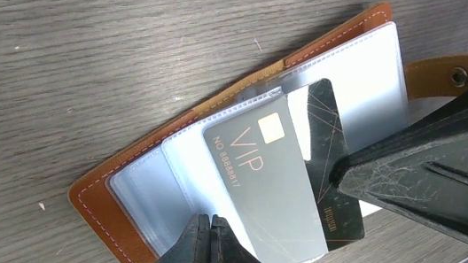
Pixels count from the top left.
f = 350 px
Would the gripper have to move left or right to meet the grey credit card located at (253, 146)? Right.
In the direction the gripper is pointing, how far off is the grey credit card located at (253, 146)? Around 2 centimeters.
